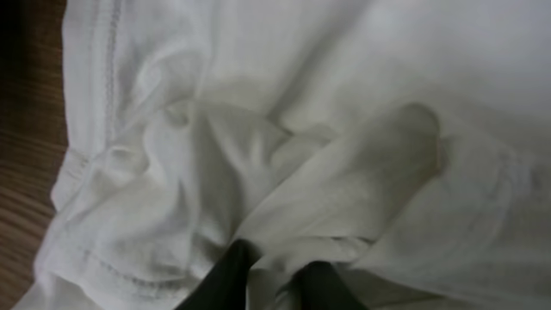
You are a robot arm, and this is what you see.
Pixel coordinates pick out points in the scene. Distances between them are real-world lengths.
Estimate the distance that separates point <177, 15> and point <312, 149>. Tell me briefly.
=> Roughly 2.4 inches in a straight line.
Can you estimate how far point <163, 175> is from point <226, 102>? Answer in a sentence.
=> They're about 1.2 inches apart.
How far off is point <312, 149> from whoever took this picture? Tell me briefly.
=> Depth: 3.3 inches.
